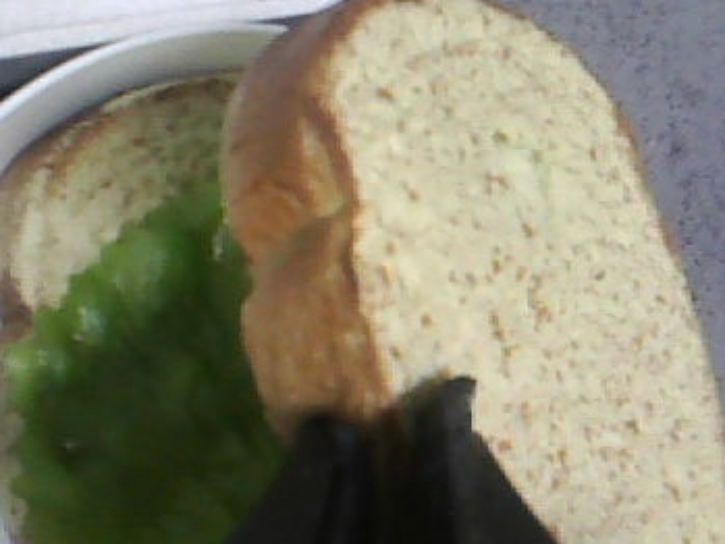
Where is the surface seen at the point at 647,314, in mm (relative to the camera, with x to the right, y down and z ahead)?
(48, 7, 172)

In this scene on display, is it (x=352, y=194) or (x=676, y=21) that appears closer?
(x=352, y=194)

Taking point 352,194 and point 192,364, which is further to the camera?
point 192,364

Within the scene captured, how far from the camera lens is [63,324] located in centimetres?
15.4

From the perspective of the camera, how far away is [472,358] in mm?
130

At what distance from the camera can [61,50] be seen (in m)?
0.183

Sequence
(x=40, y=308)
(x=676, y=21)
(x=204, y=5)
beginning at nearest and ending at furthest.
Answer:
1. (x=40, y=308)
2. (x=204, y=5)
3. (x=676, y=21)

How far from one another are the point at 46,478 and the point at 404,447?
63 mm

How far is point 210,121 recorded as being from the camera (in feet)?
0.580

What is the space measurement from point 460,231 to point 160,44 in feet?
0.242

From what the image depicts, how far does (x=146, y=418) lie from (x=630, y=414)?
7.5 cm

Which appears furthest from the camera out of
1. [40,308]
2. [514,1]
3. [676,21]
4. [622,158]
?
[676,21]

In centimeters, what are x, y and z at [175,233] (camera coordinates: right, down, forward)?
(-3.0, -0.6, 16.4)

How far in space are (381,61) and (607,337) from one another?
0.060 m

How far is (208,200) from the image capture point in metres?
0.170

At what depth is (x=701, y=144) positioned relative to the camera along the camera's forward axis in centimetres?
32.7

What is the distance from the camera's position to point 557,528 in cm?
13.9

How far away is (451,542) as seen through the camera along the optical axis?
9.1cm

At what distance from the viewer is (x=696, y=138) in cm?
32.6

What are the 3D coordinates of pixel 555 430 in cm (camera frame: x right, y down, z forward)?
(2.7, 2.2, 14.2)

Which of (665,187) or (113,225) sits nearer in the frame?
(113,225)

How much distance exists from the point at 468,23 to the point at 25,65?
80 millimetres
